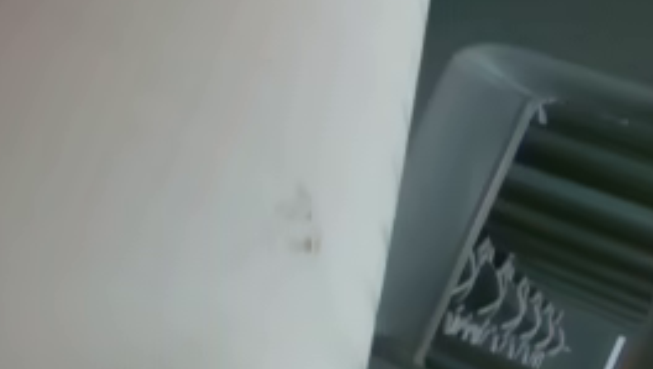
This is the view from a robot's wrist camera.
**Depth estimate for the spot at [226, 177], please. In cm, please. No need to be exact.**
approximately 8 centimeters

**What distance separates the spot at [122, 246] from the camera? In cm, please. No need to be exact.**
approximately 7 centimeters

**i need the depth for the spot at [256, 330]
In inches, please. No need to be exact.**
approximately 3 inches

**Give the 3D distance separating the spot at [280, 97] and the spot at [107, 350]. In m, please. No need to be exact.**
approximately 0.03 meters

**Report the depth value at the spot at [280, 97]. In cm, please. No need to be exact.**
approximately 8 centimeters

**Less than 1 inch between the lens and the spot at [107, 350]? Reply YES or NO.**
NO

